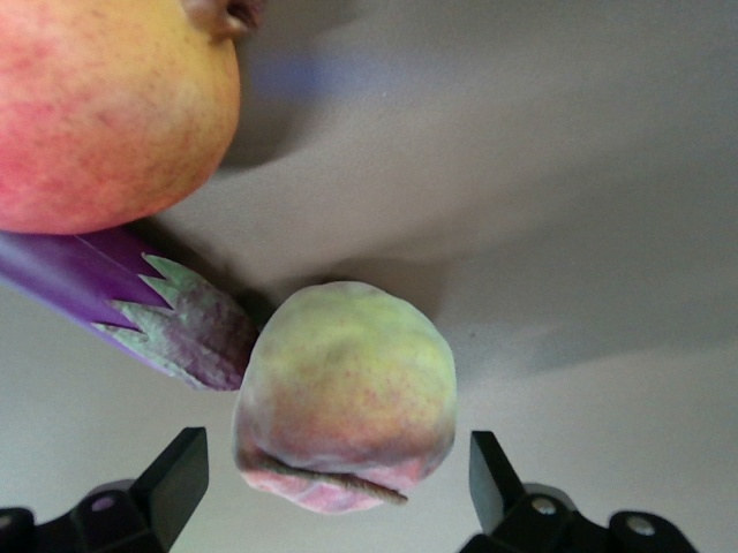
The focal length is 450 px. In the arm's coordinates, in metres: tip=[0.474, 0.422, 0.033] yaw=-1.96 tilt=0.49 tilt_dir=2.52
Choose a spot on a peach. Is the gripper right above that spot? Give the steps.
Peach: pixel (346, 399)
Where the gripper would land: (342, 440)
Error right in the image ~ 0.007 m
Error up in the image ~ 0.047 m
Image right, in the arm's axes = (cos(yaw), sin(yaw)) = (cos(-1.96), sin(-1.96)) = (-0.379, -0.925)
Image up, in the arm's axes = (-sin(yaw), cos(yaw)) = (0.925, -0.379)
Move = error right * image right + error up * image up = 0.007 * (-0.379, -0.925) + 0.047 * (0.925, -0.379) = (0.041, -0.024) m
Target = tip + move = (0.474, 0.422) + (0.041, -0.024) = (0.515, 0.398) m
Distance to move = sqrt(0.041**2 + (-0.024)**2) = 0.048 m
Lined up (within 0.02 m)? 0.048 >= 0.02, so no
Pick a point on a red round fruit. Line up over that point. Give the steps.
Red round fruit: pixel (103, 110)
Where the gripper would land: (342, 440)
Error right in the image ~ -0.032 m
Error up in the image ~ 0.123 m
Image right, in the arm's axes = (cos(yaw), sin(yaw)) = (cos(-1.96), sin(-1.96)) = (-0.379, -0.925)
Image up, in the arm's axes = (-sin(yaw), cos(yaw)) = (0.925, -0.379)
Move = error right * image right + error up * image up = -0.032 * (-0.379, -0.925) + 0.123 * (0.925, -0.379) = (0.126, -0.017) m
Target = tip + move = (0.474, 0.422) + (0.126, -0.017) = (0.600, 0.405) m
Distance to move = sqrt(0.126**2 + (-0.017)**2) = 0.127 m
Lined up before the move (within 0.02 m)? 0.127 >= 0.02, so no
